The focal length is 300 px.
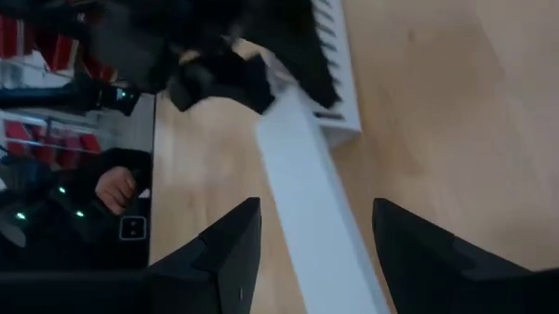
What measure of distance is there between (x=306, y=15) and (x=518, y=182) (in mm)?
148

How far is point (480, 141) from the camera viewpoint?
15.8 centimetres

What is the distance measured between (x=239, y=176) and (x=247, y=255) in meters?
0.262

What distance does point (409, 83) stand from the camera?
19.6 centimetres

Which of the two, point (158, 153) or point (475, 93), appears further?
point (158, 153)

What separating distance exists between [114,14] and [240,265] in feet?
0.456

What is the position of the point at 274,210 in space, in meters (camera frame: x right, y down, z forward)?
(-0.004, 0.050, 0.285)

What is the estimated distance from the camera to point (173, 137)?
552 millimetres

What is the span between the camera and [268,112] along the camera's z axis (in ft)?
0.753

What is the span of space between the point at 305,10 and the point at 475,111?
11.5 cm

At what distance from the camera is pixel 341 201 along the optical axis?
177mm

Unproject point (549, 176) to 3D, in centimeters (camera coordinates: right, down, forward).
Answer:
(12.2, 0.9, 13.3)

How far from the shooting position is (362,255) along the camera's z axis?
0.164 metres

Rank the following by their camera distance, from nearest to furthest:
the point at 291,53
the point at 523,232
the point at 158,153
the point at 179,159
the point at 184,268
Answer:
the point at 184,268
the point at 523,232
the point at 291,53
the point at 179,159
the point at 158,153

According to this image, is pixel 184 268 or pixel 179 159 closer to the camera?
pixel 184 268

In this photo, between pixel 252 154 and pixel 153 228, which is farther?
pixel 153 228

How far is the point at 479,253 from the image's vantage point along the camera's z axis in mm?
65

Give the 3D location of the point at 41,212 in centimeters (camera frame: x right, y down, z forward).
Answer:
(-48.3, 11.2, 61.6)

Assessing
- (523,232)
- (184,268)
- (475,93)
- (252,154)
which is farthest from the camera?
(252,154)

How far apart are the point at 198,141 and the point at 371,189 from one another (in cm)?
31.4

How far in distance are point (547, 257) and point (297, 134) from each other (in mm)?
143

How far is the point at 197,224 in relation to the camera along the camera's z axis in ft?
1.346

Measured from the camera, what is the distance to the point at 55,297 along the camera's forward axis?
3.7 cm
